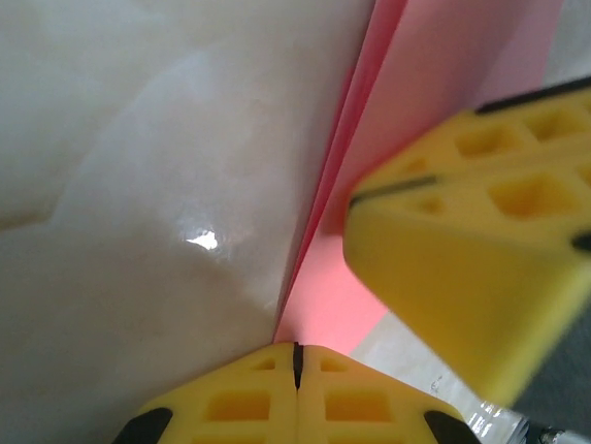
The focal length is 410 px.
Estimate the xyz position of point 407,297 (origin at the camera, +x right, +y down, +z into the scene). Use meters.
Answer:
(0.020, 0.013, 0.072)

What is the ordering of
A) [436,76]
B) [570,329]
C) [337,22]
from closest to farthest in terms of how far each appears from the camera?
[570,329], [337,22], [436,76]

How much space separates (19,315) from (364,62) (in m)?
0.076

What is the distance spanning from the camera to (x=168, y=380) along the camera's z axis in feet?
0.244

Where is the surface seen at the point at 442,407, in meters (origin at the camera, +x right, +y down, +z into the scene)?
(0.024, 0.030, 0.066)

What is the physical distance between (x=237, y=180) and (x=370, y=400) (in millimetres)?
45

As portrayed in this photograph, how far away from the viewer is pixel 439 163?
3.05 inches

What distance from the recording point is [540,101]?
0.083m

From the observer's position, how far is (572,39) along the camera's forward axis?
0.159 meters

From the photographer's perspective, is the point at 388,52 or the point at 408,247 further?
the point at 388,52

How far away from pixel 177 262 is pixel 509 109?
7.4 centimetres

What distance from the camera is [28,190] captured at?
51 millimetres

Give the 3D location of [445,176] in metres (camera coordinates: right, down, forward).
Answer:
(0.027, -0.008, 0.074)

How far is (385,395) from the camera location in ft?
0.228

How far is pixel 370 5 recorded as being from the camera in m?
0.082

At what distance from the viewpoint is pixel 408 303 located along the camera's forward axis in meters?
0.073

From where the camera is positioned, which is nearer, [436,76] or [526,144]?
[526,144]

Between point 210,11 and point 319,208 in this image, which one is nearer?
point 210,11

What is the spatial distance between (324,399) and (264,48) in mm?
60

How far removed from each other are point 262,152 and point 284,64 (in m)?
0.016

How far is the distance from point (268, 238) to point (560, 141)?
0.056m

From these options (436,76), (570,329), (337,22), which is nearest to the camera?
(570,329)

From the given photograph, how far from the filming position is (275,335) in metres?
0.090
